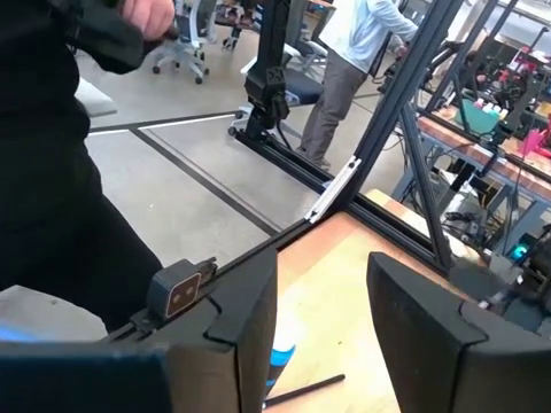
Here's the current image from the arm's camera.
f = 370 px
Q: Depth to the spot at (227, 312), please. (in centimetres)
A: 6.9 centimetres
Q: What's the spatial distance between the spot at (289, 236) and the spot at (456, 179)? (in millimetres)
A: 2780 millimetres
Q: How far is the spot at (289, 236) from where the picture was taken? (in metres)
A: 0.601 metres
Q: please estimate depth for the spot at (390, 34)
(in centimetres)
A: 198.0 centimetres
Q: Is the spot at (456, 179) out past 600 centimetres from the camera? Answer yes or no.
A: No
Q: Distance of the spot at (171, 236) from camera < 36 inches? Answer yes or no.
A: No
